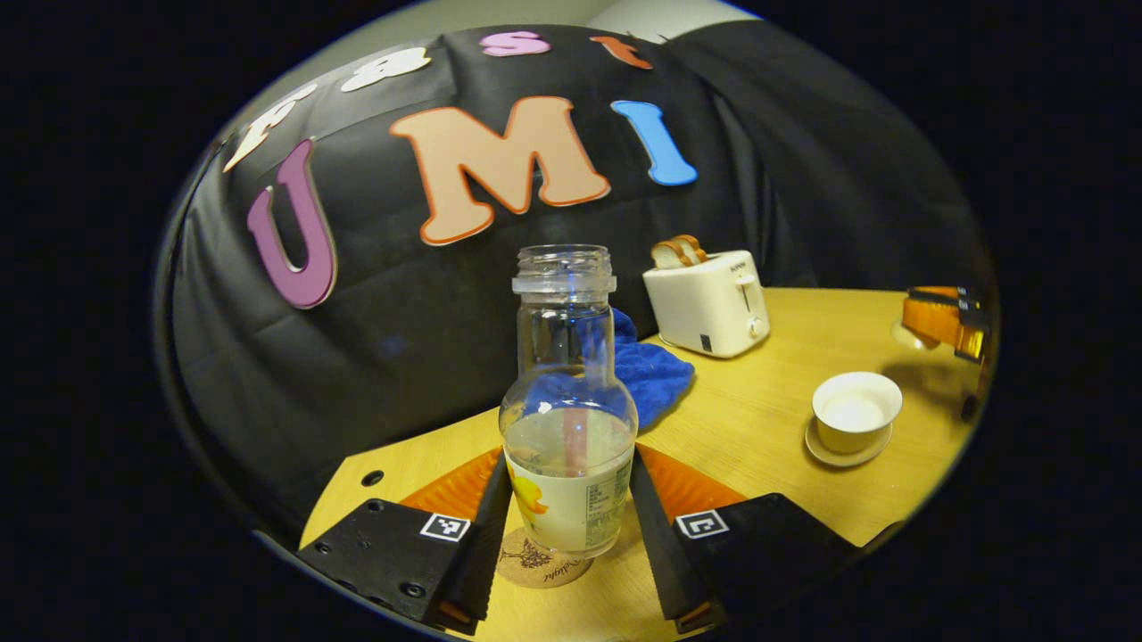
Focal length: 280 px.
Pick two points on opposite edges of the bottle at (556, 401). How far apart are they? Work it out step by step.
Real size ≈ 5.2 cm
Edge pixels: (502, 401), (633, 401)
Size in the image = 633 − 502 = 131 px
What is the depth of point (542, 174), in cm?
42.8
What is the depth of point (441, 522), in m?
0.06
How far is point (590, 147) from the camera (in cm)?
45.1
